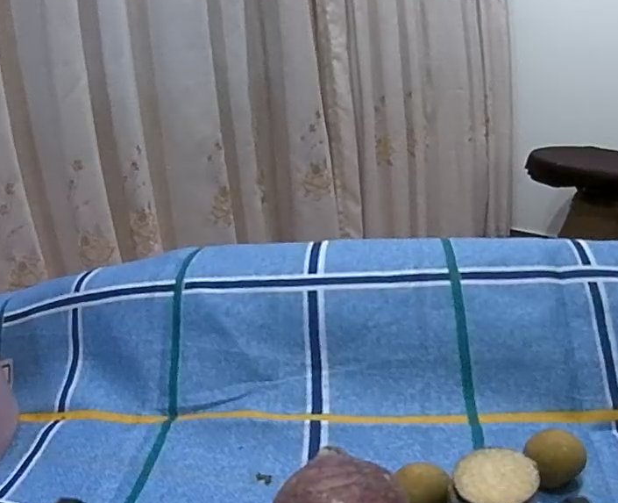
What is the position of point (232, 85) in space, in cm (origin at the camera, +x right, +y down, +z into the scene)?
(-17.3, -38.4, 118.5)

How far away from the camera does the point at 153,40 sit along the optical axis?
104.2cm

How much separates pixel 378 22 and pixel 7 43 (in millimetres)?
1089

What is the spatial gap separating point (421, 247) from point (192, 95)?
0.92 meters

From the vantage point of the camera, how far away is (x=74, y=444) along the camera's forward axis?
0.26 meters

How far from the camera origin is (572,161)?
181.9 centimetres

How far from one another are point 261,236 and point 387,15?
32.53 inches

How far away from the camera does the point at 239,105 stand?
1.20m

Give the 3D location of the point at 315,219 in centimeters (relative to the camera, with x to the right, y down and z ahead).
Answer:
(1.5, -8.3, 136.3)

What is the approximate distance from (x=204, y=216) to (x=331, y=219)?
0.34 metres

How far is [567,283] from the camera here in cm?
27.1

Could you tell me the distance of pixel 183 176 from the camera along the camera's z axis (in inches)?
44.98

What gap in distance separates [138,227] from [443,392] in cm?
90.1

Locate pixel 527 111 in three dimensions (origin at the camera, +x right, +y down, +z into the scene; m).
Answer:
(1.006, -0.692, 2.327)

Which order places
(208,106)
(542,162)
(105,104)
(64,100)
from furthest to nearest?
(542,162)
(208,106)
(105,104)
(64,100)

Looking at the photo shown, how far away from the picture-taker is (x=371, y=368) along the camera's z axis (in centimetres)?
27.1

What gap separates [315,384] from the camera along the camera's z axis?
271mm

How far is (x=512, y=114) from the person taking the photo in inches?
91.18

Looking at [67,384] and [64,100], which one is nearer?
[67,384]

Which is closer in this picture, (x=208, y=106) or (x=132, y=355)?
(x=132, y=355)

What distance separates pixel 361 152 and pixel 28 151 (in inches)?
36.40

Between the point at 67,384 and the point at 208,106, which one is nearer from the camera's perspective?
the point at 67,384

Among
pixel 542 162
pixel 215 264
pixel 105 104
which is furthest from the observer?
pixel 542 162
